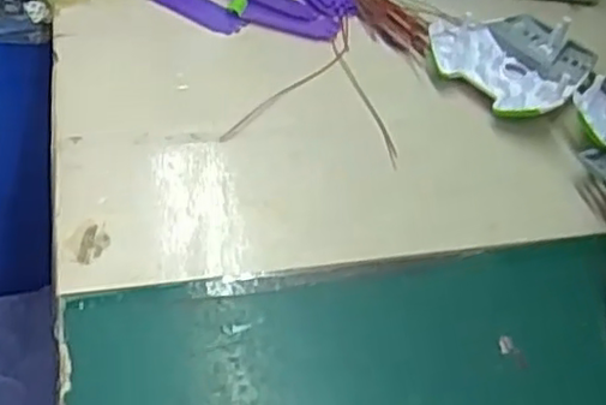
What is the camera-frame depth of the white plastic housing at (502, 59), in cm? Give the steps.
Edge pixels: (434, 66), (597, 59)
Physical span parallel to the image plane ~ 11.3 cm
Span in pixels = sqrt((597 - 434)**2 + (66 - 59)**2) = 163 px
Focal length ~ 790 px
Depth = focal length * physical span / span in pixels = 790 * 11.3 / 163 = 54.8 cm
